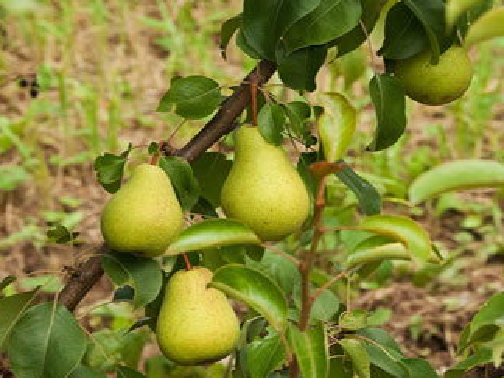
[request] Along the viewing direction, how far away is the small unripe fruit seen at (434, 77), in cm?
[reply] 142 cm
[request] How far into the scene is the tree branch seen at (269, 67), counting from the camera, in cm?
[reply] 143 cm
[request] Tell me the distance from the camera to the green pear seen at (263, 187). Report lengths in cm.
[reply] 138 cm
[request] How far away from the viewer does pixel (154, 226) sit, in cm?
[reply] 138 cm
[request] Is it more than 200 cm from the camera to pixel (280, 187)? Reply YES or NO.
[reply] NO
[request] Give me the range from the camera to pixel (189, 338). Report lengths in cm.
[reply] 139 cm
